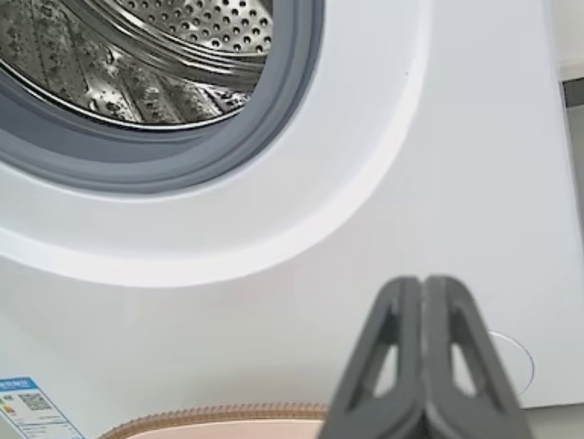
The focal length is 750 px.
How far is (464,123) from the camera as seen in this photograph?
0.49 meters

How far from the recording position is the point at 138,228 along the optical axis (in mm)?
634

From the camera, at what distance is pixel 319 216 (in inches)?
22.74

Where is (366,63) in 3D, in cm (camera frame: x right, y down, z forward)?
(4.9, -10.4, 50.0)

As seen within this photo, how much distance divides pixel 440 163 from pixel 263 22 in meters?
0.46

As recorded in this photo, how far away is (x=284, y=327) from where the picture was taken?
64.5 centimetres

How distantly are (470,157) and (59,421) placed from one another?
53.0 centimetres

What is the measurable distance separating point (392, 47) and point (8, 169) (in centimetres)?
32.7

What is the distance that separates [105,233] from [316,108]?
0.22 metres

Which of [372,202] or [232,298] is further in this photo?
[232,298]

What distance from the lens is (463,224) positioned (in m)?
0.54

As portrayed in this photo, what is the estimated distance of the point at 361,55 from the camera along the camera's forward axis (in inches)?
19.56

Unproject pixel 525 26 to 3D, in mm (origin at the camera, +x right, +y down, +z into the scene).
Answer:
(139, -116, 440)

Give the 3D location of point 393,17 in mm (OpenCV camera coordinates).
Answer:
(63, -127, 474)

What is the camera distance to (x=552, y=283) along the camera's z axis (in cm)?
55.7

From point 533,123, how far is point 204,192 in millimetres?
256

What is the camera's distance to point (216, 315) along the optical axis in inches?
25.74

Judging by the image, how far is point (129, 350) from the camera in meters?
0.71

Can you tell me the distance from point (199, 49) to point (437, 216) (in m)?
0.49
